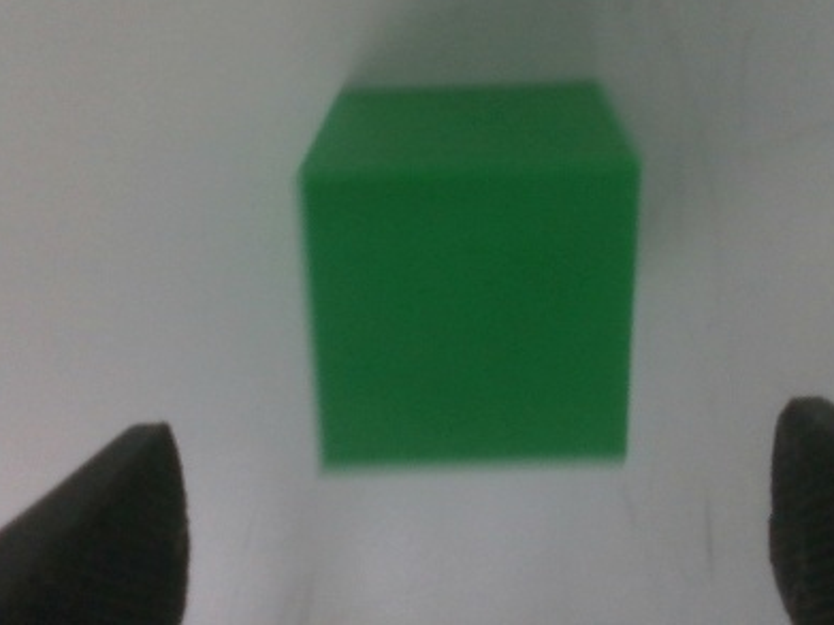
relative position of the green cube at (472, 274) wrt fingertips in gripper coords
Answer in millimetres.
left: 1, up: 18, forward: 26
